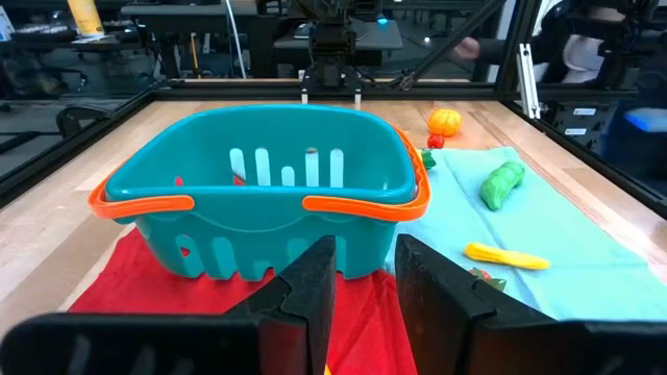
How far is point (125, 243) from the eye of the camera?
0.308 meters

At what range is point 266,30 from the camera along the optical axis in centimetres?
94.4

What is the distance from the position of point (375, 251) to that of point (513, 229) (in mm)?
171

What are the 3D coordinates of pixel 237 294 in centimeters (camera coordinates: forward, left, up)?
(25.9, 7.7, -7.9)

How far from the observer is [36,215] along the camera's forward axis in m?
0.350

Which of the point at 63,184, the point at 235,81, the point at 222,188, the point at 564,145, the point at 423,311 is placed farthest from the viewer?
the point at 235,81

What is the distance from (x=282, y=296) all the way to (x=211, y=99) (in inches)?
27.84

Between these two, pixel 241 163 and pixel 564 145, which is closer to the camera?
pixel 241 163

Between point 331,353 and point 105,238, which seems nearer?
point 331,353

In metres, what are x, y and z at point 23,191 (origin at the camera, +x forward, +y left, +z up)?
(0.386, 0.362, 0.000)

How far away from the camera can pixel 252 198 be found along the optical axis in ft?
0.651

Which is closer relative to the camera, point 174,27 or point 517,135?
point 517,135

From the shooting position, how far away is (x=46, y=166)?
0.422 metres

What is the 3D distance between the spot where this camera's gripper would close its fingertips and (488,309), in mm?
53

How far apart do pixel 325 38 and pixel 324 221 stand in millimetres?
518

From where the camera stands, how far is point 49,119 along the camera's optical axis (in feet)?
9.896

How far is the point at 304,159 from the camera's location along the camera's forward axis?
0.352 meters

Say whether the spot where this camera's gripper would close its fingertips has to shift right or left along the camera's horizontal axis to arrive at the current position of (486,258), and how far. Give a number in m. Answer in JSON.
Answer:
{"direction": "right", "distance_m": 0.118}

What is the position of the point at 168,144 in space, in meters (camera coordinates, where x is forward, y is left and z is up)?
(0.305, 0.153, 0.043)

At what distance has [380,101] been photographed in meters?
0.695

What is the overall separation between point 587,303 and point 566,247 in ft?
0.230

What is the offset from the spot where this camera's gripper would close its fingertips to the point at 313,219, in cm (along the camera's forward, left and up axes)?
(10.4, 2.5, 0.2)

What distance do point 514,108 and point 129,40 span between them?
6.088ft

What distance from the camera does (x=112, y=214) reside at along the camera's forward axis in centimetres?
20.4

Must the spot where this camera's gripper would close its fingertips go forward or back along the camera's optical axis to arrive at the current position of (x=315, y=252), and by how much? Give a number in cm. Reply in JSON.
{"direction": "back", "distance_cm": 2.2}

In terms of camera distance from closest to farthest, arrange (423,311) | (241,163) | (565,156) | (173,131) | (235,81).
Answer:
(423,311) < (173,131) < (241,163) < (565,156) < (235,81)

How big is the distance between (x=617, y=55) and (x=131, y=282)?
2.960 ft
